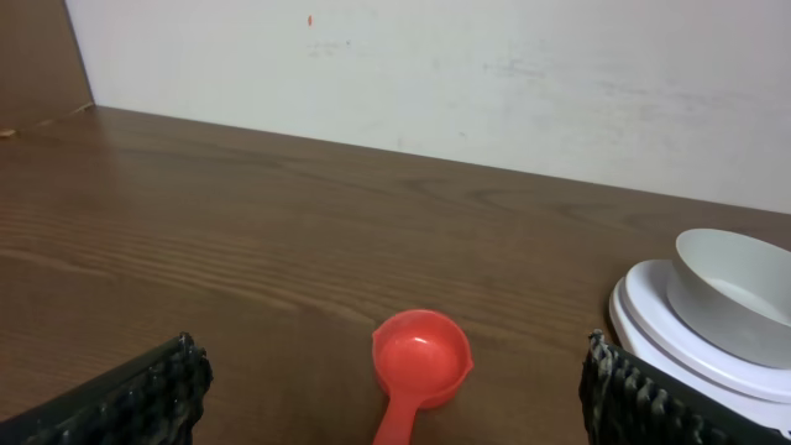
Give me the side offset to the scale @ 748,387, measured from the fingertips. -> 23.6 cm right.
Please find the distance between the bowl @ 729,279 and the gripper's fingertips. -> 38.5 cm.
Quick one: fingertip distance to the red scoop? -> 21.4 cm.
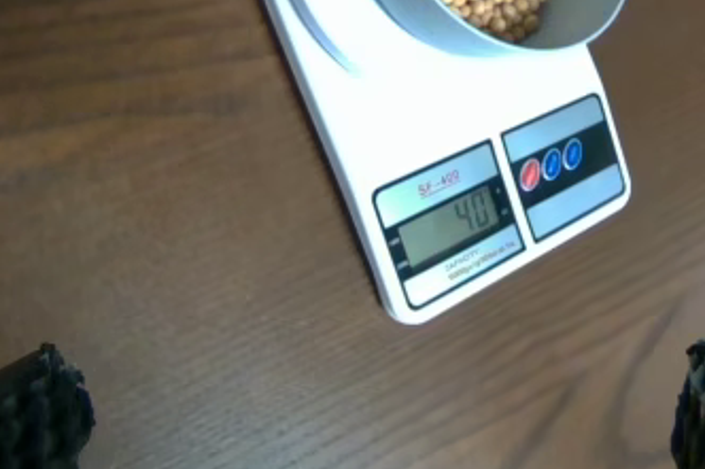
Give me the side offset to the display, measured from the fingertips. -> 3.5 cm right.
Please find the distance between the scale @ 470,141 and the gripper's fingertips. -> 22.8 cm.
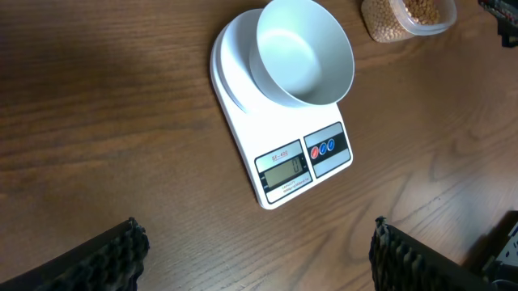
Give me the side offset to the button @ 316,149, measured from the fingertips. -> 6.9 cm right.
Please find the distance between the scale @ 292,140 and the gripper's fingertips. -> 22.6 cm.
